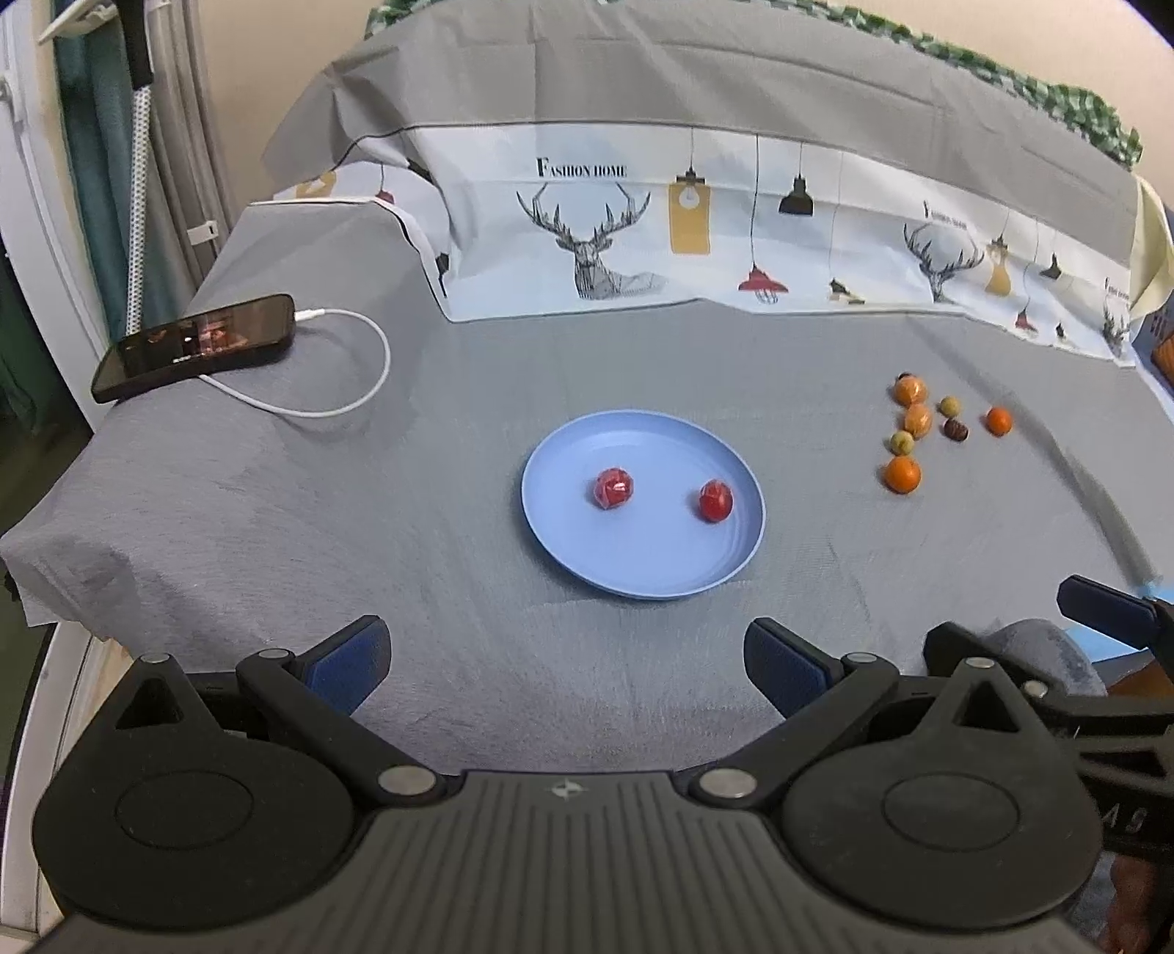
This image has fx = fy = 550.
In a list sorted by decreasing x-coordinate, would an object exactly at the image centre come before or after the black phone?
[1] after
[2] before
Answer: [2]
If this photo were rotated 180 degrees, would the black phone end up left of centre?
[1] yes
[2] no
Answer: [2]
